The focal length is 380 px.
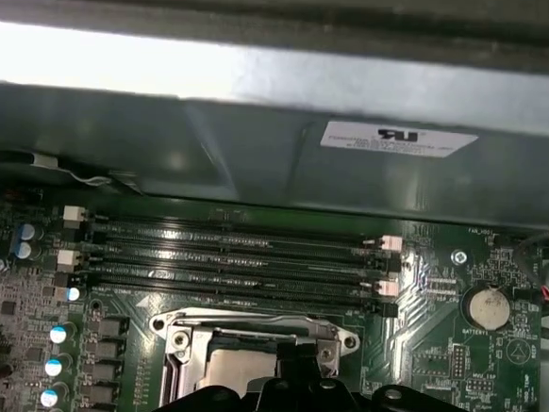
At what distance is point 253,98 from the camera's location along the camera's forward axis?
0.136 feet

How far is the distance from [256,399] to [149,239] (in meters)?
0.102

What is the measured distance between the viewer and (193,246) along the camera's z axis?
0.605 ft

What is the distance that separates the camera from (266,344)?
176 mm

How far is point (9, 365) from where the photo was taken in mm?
177

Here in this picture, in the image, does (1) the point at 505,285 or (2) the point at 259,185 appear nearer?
(2) the point at 259,185

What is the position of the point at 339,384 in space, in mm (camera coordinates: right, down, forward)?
(20, 56, 115)

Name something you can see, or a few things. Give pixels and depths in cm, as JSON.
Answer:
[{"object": "case wall", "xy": [257, 156], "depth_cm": 10.4}]

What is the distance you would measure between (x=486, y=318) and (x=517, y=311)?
21mm

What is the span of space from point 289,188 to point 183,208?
68mm

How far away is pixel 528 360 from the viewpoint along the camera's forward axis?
18.2 centimetres

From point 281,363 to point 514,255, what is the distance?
0.134 m

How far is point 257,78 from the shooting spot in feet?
0.136

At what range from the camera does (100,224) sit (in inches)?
7.15

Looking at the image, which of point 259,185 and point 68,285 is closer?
point 259,185

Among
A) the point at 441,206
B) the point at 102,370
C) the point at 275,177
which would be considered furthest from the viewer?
the point at 102,370

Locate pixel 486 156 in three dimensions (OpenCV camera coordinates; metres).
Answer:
(0.048, -0.011, 0.084)

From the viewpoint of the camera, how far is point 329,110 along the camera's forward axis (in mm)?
42
